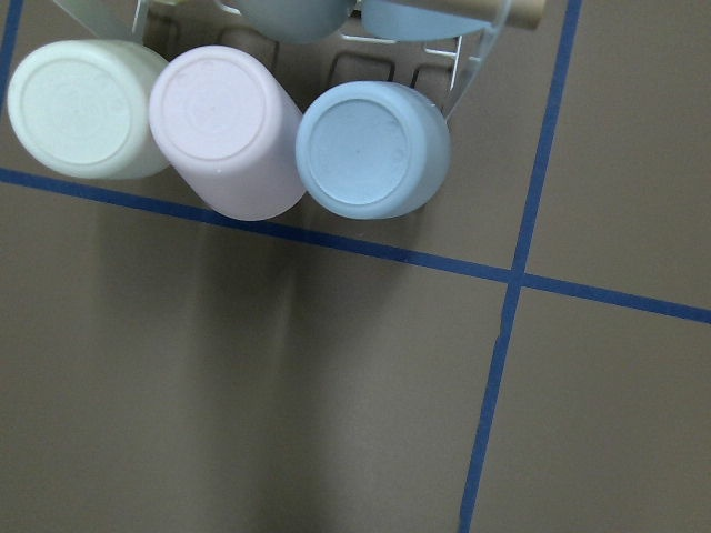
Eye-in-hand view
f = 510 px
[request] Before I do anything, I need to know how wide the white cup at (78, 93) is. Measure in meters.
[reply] The white cup at (78, 93): about 0.057 m.
